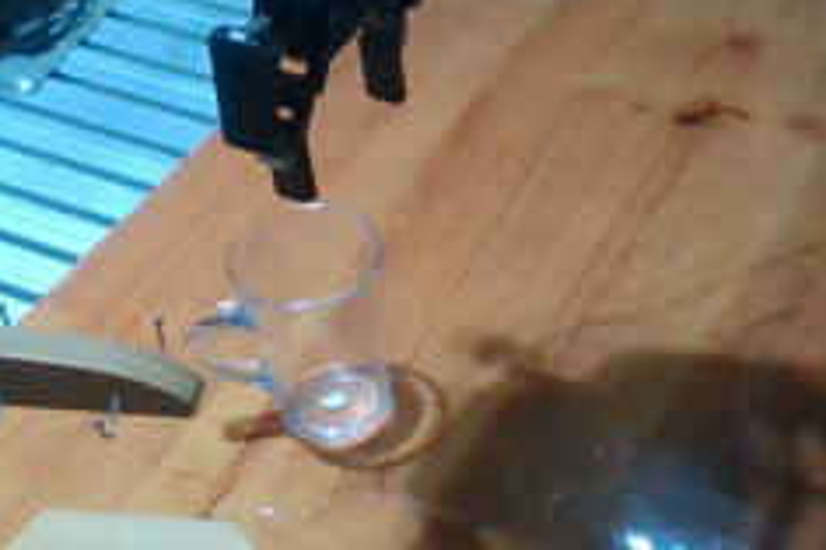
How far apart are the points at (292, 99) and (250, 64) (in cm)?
4.1
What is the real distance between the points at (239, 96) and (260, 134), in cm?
2.0
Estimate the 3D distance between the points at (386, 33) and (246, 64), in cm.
12.4
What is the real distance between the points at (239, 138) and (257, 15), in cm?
5.6
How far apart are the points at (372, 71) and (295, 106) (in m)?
0.100
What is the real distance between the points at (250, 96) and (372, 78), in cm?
13.2
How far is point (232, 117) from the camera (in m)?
0.751
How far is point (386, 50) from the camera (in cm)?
83.3
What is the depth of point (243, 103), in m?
0.737
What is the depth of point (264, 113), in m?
0.738
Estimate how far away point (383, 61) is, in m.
0.839
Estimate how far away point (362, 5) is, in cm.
78.1
